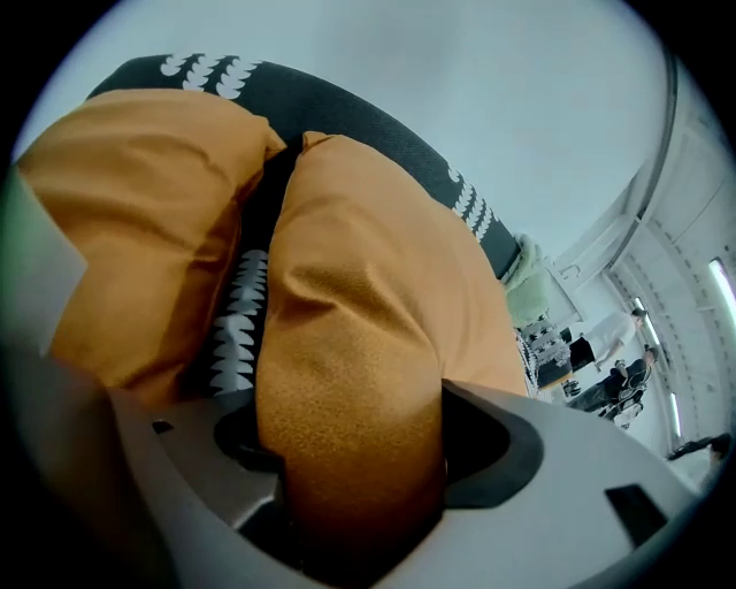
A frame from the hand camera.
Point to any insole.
No insole in view

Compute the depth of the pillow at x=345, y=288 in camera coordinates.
8.9 cm

